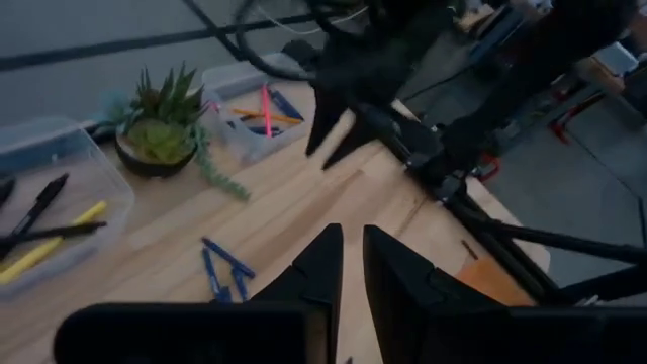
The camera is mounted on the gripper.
> how much left or right till im lined up with the potted plant
Measure in m.
Left by 0.211 meters
> Along the line the hand is pointing, how far ahead of the fingertips does the potted plant lie? Measure in m.
Around 0.300 meters
> Identify whether the pen at [53, 188] is left or right of the gripper in the image.
Left
